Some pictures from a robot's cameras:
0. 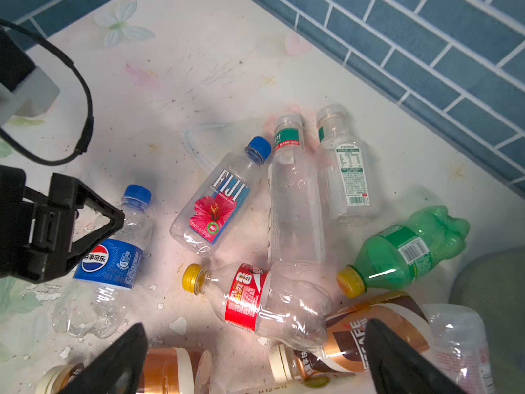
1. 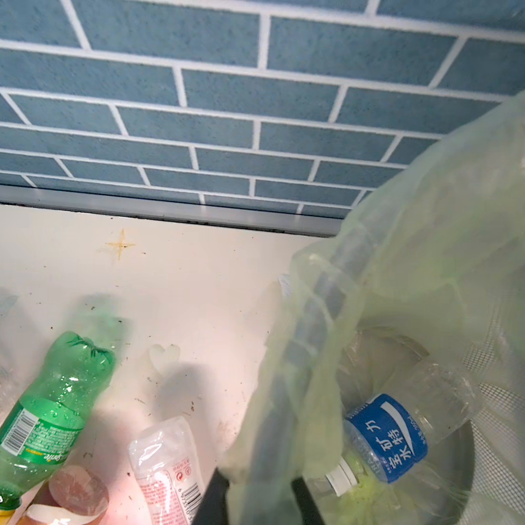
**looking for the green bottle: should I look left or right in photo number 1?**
Left.

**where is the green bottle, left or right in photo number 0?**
Right.

